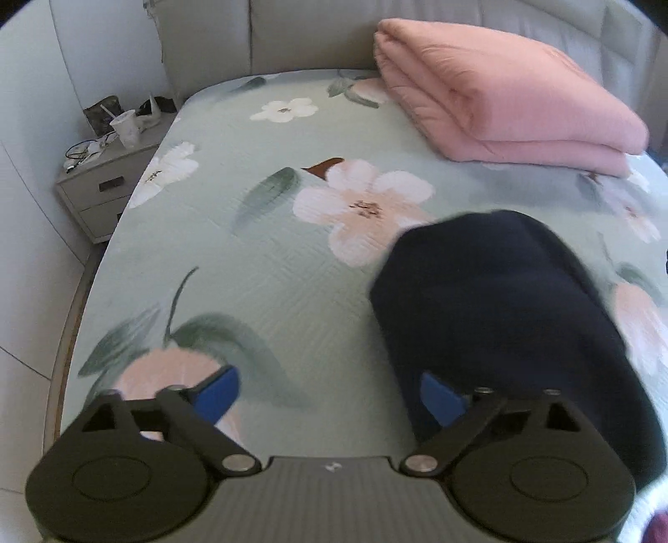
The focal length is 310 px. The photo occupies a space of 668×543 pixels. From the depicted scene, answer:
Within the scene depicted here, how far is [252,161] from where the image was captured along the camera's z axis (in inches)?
17.82

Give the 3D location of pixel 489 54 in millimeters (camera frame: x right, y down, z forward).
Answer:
(272, -419, 362)

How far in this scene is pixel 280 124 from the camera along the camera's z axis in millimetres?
517

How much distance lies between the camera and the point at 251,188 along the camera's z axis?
1.360 ft

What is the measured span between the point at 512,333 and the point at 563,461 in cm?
16.0

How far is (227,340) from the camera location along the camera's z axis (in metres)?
0.29

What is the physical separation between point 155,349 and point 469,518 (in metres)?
0.32

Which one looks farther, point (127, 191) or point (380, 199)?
point (127, 191)

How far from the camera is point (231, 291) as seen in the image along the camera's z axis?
0.32 m

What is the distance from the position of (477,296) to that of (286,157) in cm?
37.3

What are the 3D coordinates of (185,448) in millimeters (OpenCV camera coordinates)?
(-38, 39, 68)

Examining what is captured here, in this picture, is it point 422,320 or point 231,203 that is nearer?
point 422,320

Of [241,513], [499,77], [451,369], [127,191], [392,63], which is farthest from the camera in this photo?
[127,191]

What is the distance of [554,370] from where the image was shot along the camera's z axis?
0.581 feet

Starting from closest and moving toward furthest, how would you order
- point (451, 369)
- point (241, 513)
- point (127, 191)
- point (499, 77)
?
point (241, 513) < point (451, 369) < point (499, 77) < point (127, 191)

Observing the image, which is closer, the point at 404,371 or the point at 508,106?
the point at 404,371

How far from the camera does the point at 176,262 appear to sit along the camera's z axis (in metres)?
0.34

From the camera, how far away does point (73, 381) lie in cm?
25.2

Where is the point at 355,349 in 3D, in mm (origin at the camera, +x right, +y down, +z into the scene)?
(21, 48, 282)

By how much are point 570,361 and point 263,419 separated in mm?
249

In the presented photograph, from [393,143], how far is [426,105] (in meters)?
0.11

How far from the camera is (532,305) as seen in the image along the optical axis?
20.0 cm

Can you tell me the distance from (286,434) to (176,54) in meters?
0.88
